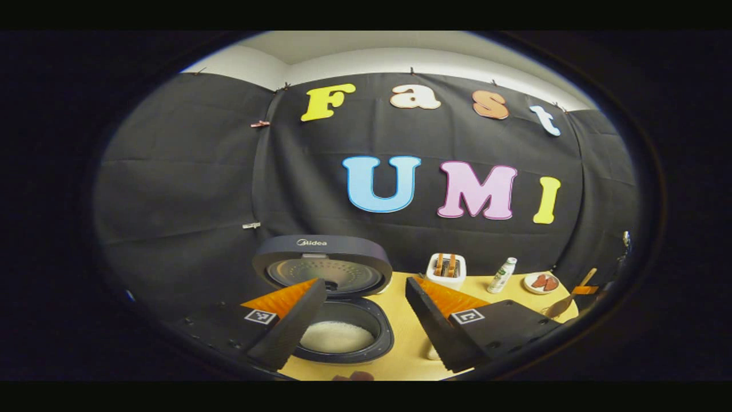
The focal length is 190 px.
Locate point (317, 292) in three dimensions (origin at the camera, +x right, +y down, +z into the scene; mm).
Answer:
(-38, 73, 122)

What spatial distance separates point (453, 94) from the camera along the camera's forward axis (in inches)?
23.81

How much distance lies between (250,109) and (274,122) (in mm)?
187

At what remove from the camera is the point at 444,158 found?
0.683m

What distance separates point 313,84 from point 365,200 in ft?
2.543

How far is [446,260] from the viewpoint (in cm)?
54.3

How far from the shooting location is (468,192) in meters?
0.678

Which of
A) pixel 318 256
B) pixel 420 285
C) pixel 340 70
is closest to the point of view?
pixel 420 285

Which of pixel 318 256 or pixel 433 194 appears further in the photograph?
pixel 433 194

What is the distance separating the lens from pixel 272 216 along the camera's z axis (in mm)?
935

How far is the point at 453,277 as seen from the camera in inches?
19.20

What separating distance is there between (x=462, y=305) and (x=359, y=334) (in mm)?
390

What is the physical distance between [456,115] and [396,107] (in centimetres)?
27.0

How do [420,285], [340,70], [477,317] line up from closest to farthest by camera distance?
[477,317]
[420,285]
[340,70]

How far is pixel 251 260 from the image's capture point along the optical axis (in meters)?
0.895

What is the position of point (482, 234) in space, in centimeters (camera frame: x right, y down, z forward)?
(51.6, 13.4, 68.5)

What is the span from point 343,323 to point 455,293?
404 mm

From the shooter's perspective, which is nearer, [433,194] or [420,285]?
[420,285]

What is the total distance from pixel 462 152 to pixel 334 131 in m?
0.580

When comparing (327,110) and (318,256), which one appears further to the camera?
(327,110)

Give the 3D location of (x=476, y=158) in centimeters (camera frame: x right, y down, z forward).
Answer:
(46.3, -23.8, 64.7)

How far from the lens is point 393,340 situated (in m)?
0.250

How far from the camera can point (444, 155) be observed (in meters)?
0.681
